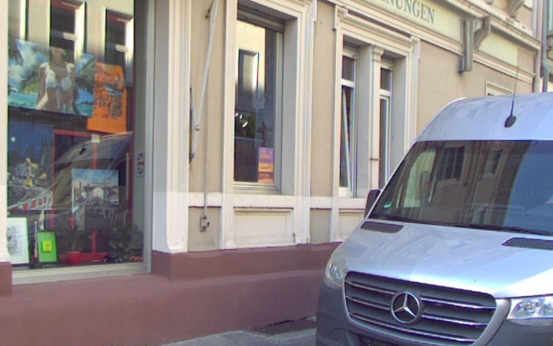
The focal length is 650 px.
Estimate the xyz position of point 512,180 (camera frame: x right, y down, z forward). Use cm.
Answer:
(219, 8, 660)

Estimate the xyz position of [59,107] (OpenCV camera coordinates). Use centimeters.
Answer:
(-211, -63, 614)

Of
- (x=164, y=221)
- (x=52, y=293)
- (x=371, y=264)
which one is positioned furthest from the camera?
(x=164, y=221)

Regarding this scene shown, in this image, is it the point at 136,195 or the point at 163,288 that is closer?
the point at 163,288

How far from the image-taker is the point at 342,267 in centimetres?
519

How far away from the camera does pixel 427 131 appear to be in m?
6.33

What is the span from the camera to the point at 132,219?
6.93m

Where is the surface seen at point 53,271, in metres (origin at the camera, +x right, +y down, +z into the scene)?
(-2.01, 0.86, 5.62)

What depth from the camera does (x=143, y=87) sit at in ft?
22.6

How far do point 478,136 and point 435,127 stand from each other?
0.55 metres

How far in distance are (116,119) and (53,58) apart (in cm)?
94

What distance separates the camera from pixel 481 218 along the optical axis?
5209 millimetres

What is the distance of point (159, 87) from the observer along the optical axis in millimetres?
6587

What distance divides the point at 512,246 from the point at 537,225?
15.3 inches

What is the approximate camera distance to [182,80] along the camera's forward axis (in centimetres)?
660

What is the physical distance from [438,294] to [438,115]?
2.37 meters

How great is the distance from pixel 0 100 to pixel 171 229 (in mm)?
2225

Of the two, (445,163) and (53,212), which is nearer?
(53,212)

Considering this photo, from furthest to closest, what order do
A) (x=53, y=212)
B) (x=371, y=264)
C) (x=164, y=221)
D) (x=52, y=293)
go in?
(x=164, y=221), (x=53, y=212), (x=52, y=293), (x=371, y=264)

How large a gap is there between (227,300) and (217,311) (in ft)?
0.63

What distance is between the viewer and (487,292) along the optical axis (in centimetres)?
439

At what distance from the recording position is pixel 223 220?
23.3 ft

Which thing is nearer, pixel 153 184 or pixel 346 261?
pixel 346 261
